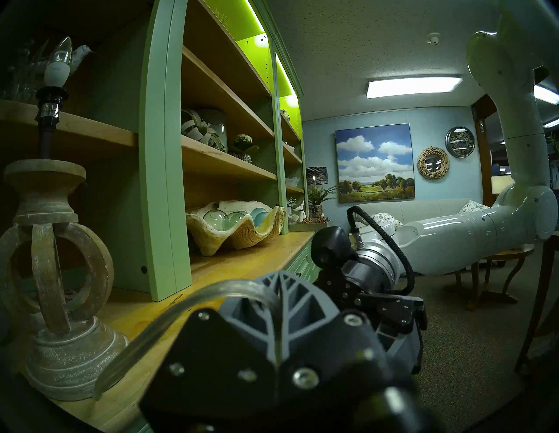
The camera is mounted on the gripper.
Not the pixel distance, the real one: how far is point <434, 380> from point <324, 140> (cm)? They're about 330.2 centimeters apart.
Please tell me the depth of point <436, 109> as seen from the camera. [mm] Somewhere near 2933 millimeters.
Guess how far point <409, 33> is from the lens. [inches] It's roughly 61.2 inches from the lens.
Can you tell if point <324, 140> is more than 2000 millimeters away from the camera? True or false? True.
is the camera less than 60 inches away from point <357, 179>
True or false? False.
